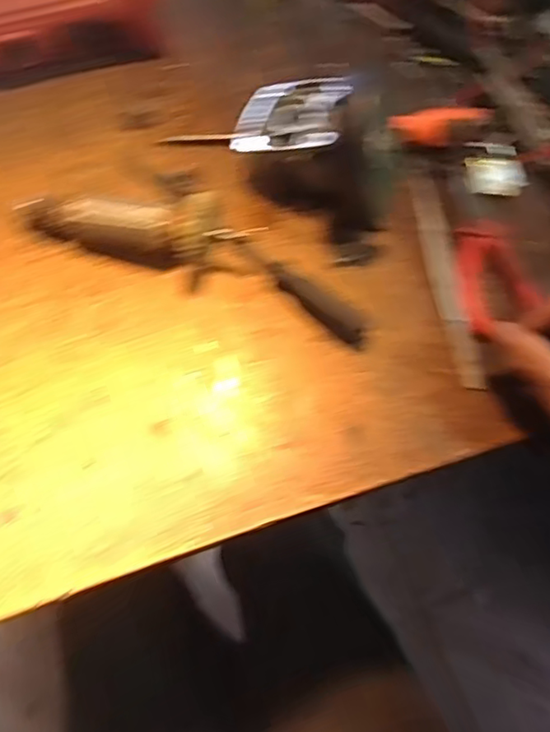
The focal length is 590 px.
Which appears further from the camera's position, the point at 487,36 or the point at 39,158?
the point at 487,36

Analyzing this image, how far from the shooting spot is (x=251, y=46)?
51.2 cm

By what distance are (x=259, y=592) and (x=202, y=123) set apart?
1.667 ft

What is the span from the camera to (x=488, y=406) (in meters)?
0.390

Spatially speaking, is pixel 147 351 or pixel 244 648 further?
pixel 244 648

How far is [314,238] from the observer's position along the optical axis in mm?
430

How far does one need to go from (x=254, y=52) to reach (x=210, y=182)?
0.161m

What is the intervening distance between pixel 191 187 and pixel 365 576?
3.012 feet

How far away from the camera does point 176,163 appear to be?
0.444 metres

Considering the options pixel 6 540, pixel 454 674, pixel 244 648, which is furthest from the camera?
pixel 454 674

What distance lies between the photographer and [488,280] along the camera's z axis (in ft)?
1.369

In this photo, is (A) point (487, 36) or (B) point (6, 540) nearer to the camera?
(B) point (6, 540)

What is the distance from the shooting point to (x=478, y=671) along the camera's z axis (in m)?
1.094

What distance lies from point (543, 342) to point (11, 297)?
33.9 cm

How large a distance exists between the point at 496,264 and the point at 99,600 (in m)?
0.542

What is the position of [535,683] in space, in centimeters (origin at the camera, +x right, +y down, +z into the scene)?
(47.7, 58.0, 107.6)

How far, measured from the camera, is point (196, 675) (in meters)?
0.654

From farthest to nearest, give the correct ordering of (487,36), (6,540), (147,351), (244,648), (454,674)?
(454,674), (244,648), (487,36), (147,351), (6,540)

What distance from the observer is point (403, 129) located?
447 millimetres

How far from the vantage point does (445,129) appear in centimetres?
44.9

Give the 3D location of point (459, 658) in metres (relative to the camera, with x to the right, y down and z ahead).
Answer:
(0.344, 0.548, 1.101)

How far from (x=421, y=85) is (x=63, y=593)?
18.34 inches

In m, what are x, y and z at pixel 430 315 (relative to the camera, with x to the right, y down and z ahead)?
(0.107, -0.035, 0.407)
